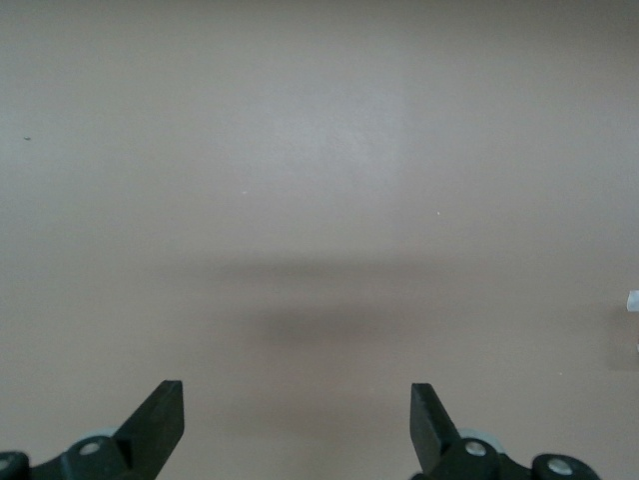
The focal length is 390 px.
Quick one: depth of the surface at (215, 70) in cm? A rough figure will do. Digits only.
52
Depth of the surface at (1, 295) from the viewer in cm? A rough figure will do. Digits only.
57
What's the distance from my viewpoint to the surface at (328, 145) in cm? A rough figure will do. Digits only.
53
Distance from the surface at (1, 295) to the surface at (170, 255) in cm? A rough figure will do. Digits only.
26
What distance is the surface at (538, 376) from the camera at in cm? A rough figure will do. Digits only.
57
How far from the surface at (538, 376) is the surface at (611, 272) in cm? A rough figure will do. Digits only.
18
Depth estimate for the surface at (611, 272), please. (in cm) A rough figure will do. Digits only.
55
The surface at (170, 255) is less than 30 cm from camera, true? True or false?
false
